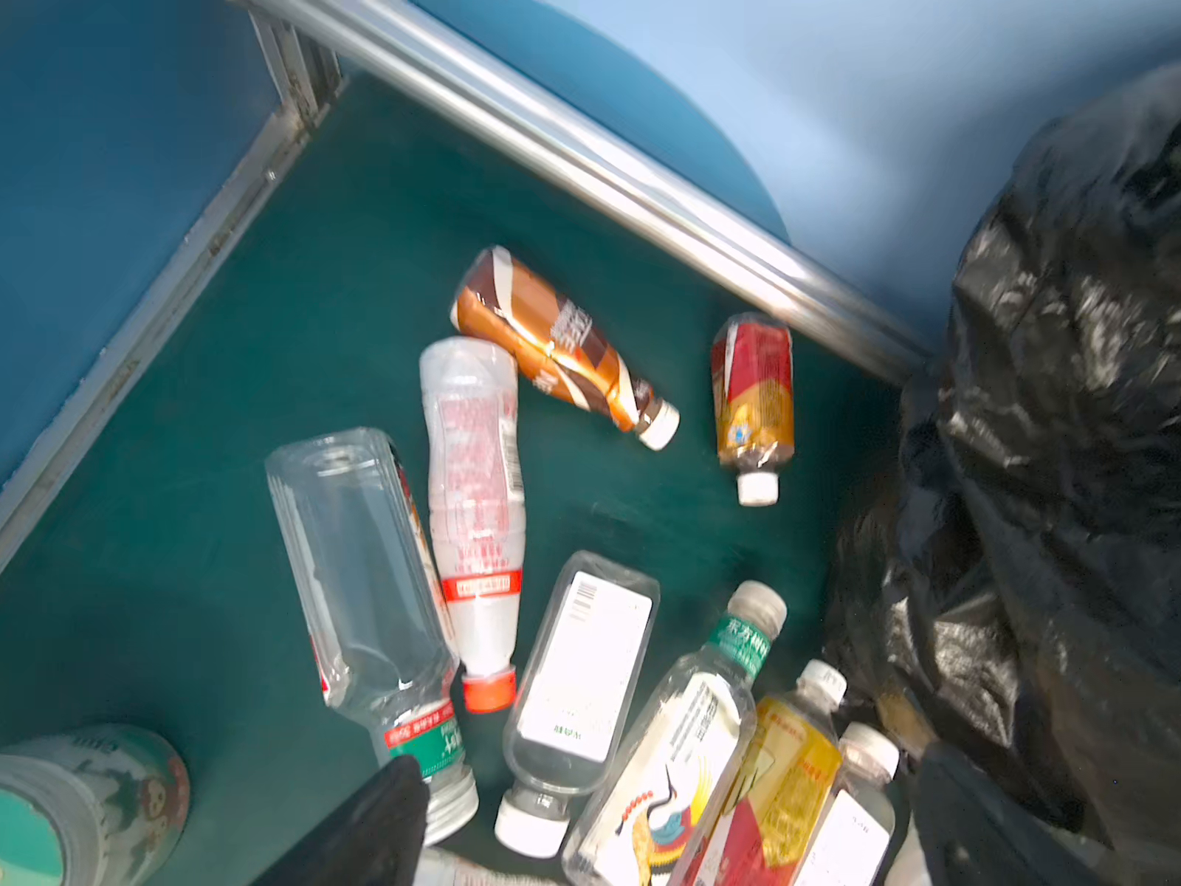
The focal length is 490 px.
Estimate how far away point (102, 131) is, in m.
0.25
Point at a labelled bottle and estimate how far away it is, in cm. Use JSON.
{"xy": [587, 659], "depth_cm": 29.8}
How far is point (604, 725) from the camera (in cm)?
29.3
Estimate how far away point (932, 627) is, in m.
0.25
